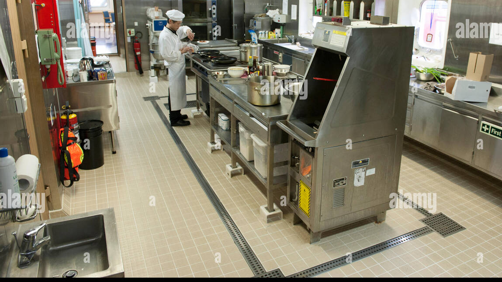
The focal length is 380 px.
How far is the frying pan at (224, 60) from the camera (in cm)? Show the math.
Endpoints: (211, 60), (237, 60)
Real span ≈ 37.2 cm
Apparent span = 237 - 211 = 26 px
Distance = focal length · real span / apparent span = 380 · 37.2 / 26 = 543.7 cm
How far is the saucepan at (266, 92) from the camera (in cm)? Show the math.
Endpoints: (247, 90), (280, 90)
Real span ≈ 32.3 cm
Apparent span = 280 - 247 = 33 px
Distance = focal length · real span / apparent span = 380 · 32.3 / 33 = 371.9 cm
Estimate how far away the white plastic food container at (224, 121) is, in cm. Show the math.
Endpoints: (223, 113), (223, 130)
Real span ≈ 21.6 cm
Apparent span = 130 - 113 = 17 px
Distance = focal length · real span / apparent span = 380 · 21.6 / 17 = 482.8 cm
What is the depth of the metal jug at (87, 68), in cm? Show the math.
Endpoints: (88, 57), (87, 80)
Real span ≈ 31.3 cm
Apparent span = √((88 - 87)² + (80 - 57)²) = 23 px
Distance = focal length · real span / apparent span = 380 · 31.3 / 23 = 517.1 cm
